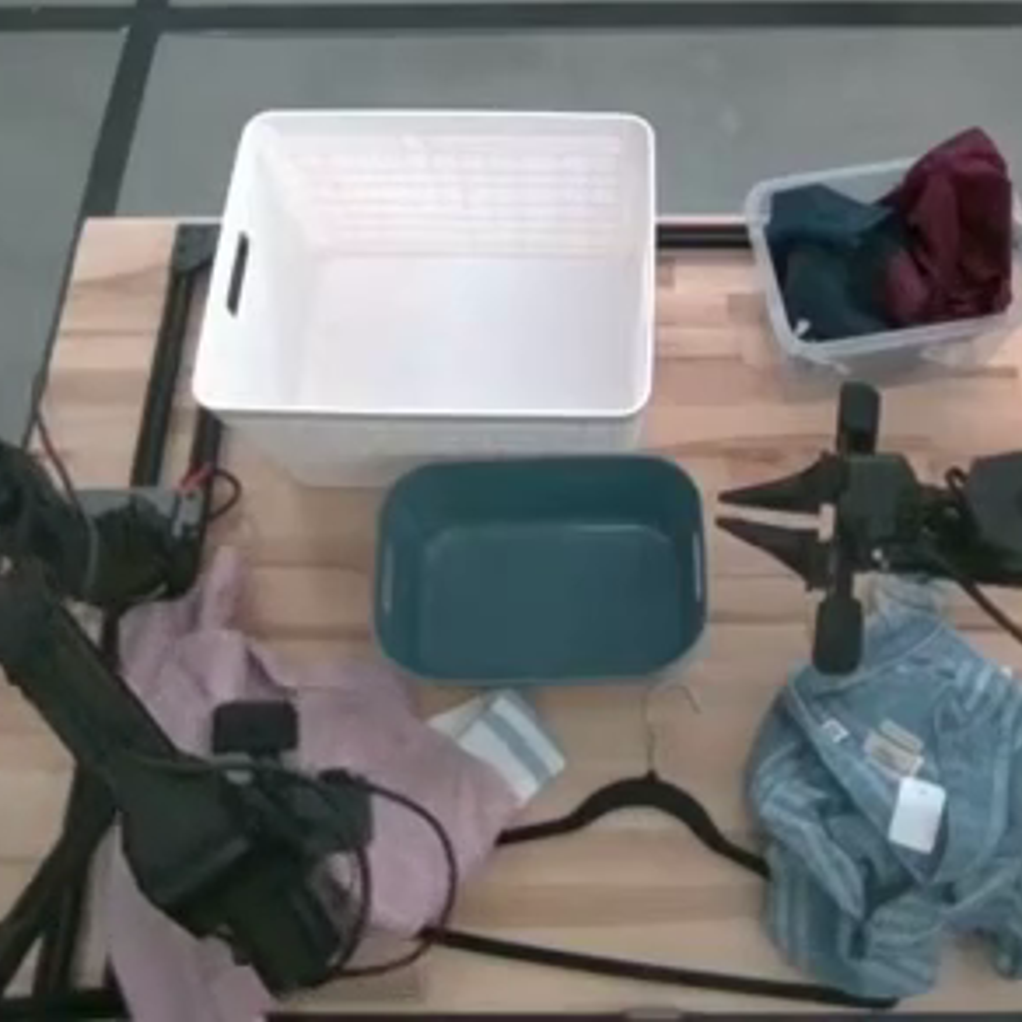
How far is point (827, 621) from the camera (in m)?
0.693
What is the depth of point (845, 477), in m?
0.741
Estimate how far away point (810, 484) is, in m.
0.740
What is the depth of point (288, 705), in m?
0.866
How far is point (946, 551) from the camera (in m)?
0.710
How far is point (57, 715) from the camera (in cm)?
63.8
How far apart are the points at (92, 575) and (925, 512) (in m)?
0.647
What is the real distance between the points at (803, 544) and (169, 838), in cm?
42.4
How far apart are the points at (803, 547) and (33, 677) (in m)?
0.465
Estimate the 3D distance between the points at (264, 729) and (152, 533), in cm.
20.0
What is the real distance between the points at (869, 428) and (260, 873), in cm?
48.6
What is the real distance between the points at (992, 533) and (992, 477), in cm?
3.2
